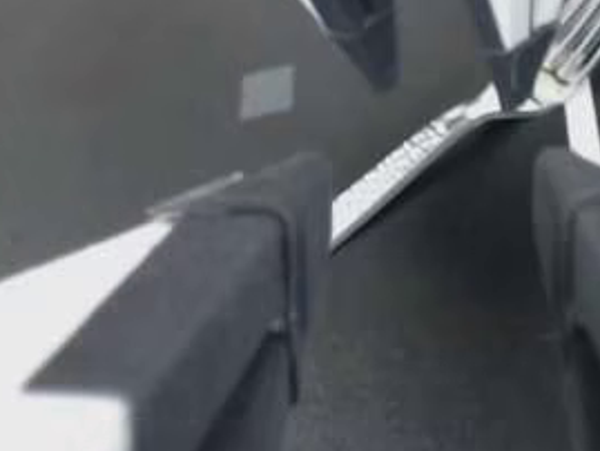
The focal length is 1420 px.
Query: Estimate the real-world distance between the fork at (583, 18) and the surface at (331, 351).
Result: approx. 5.9 inches
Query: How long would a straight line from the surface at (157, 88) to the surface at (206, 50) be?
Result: approx. 0.9 inches
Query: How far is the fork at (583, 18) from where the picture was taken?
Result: approx. 18.9 inches
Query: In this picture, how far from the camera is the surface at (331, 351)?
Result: approx. 16.7 inches
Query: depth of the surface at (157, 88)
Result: approx. 20.6 inches
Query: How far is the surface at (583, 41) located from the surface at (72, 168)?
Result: approx. 7.2 inches
